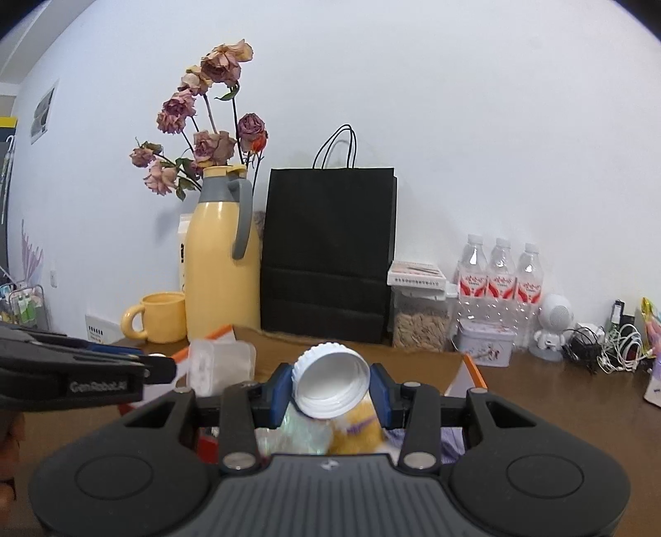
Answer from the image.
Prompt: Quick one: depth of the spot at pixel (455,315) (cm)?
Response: The camera is 57.1 cm from the spot at pixel (455,315).

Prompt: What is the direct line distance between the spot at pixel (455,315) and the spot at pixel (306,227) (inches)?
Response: ~13.2 in

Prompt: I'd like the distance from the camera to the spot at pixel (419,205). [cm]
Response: Roughly 60.5 cm.

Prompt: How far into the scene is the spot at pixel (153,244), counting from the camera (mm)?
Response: Roughly 825 mm.

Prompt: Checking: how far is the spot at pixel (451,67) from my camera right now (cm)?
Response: Close to 50.5 cm.

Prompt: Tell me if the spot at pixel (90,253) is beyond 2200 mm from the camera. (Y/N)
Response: N

